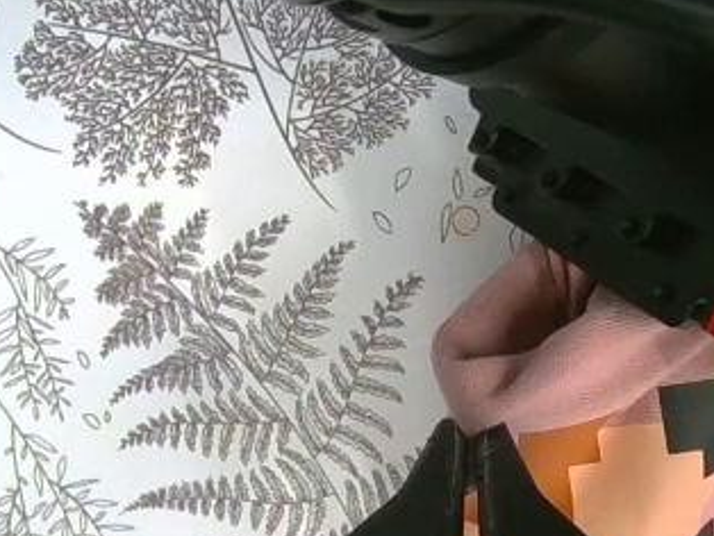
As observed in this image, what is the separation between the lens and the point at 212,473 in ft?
0.808

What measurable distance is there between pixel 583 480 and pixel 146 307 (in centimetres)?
13.0

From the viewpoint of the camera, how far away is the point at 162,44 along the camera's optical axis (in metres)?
0.236

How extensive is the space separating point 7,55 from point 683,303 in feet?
0.610

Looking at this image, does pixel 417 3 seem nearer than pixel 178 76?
Yes

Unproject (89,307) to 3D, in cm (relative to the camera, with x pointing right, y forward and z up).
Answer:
(-6.9, 24.5, -1.1)

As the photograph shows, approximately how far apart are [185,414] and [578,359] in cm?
12.6

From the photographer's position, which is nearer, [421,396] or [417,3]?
[417,3]

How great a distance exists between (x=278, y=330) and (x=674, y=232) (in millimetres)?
133

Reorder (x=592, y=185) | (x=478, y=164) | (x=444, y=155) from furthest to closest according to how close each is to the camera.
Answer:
(x=444, y=155)
(x=478, y=164)
(x=592, y=185)

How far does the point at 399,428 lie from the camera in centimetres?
23.9

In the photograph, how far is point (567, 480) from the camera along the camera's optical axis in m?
0.160

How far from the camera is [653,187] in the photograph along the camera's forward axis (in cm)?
12.7

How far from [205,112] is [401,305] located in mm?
70

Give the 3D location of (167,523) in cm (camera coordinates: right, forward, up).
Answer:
(-5.1, 24.9, -7.0)

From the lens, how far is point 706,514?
0.175 meters

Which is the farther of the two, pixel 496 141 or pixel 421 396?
pixel 421 396

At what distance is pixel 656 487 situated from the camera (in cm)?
16.8

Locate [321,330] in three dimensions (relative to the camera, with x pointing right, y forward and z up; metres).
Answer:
(-0.009, 0.238, -0.017)

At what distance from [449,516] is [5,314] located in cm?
18.1

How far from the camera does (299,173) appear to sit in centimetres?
23.5

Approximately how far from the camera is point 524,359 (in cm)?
15.7

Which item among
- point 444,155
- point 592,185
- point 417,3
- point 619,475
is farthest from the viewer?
point 444,155
